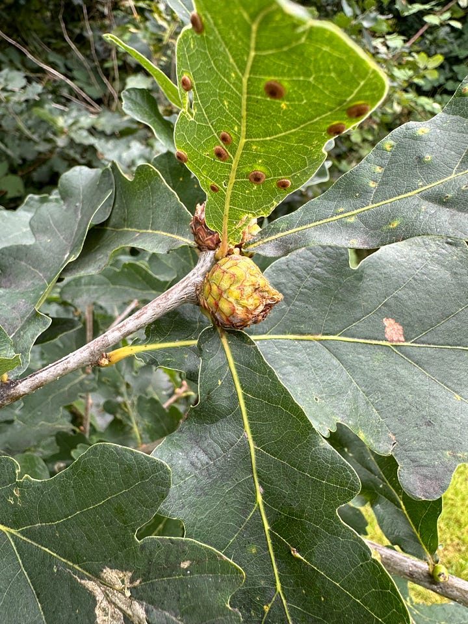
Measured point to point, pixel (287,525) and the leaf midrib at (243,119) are 9 centimeters apart.
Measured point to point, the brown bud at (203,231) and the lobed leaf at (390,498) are 11 centimeters apart.
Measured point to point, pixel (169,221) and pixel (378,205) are 6 centimeters apart.
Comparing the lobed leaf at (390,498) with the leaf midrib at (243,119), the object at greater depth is the lobed leaf.
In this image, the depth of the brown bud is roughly 19 centimeters.
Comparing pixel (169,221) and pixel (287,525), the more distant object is pixel (169,221).
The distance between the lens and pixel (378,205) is 18 centimeters.
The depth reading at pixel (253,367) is 18 centimeters.
